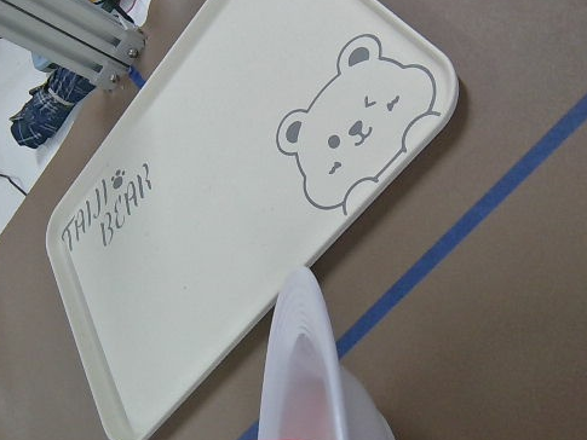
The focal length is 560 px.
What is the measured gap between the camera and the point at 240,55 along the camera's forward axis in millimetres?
466

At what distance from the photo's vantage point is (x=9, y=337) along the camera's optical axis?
23.15 inches

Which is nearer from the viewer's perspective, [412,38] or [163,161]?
[412,38]

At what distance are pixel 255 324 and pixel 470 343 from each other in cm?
15.2

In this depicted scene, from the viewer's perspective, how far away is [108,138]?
54.0 cm

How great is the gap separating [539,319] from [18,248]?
544 millimetres

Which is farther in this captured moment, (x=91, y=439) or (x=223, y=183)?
(x=91, y=439)

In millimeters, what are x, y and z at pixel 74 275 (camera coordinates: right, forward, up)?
(-212, 544, -53)

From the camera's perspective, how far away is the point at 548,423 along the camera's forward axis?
0.270m

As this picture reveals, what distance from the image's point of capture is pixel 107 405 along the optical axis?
459mm

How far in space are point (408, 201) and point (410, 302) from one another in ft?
0.203

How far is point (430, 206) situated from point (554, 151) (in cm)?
7.4

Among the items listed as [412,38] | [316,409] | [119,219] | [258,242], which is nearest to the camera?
[316,409]

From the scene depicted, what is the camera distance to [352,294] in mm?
351

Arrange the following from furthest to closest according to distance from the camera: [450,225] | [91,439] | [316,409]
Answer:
1. [91,439]
2. [450,225]
3. [316,409]

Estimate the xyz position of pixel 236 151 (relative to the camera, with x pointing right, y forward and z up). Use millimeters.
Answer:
(-45, 443, 54)

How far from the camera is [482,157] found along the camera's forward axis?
31.9cm

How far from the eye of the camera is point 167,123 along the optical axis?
1.657 ft

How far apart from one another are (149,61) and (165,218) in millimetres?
169

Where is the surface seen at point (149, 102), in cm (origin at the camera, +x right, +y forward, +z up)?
(-13.5, 52.6, 11.1)

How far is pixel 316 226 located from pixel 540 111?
154 mm

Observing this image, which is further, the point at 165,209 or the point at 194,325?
the point at 165,209

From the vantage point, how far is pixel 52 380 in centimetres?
52.5
